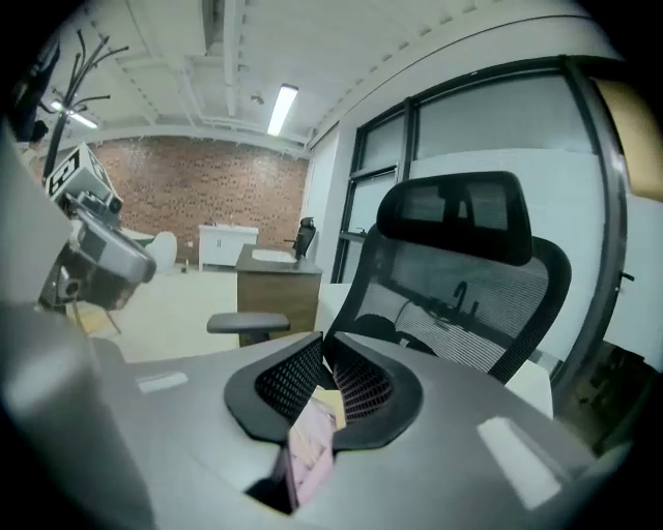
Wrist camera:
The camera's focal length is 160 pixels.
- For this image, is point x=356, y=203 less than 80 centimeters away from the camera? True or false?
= false
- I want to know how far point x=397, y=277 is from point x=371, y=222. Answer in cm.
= 145.5
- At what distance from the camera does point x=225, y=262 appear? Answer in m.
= 2.394
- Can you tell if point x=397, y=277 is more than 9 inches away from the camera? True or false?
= true
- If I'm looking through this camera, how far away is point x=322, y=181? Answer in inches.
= 88.3
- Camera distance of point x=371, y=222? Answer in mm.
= 1739
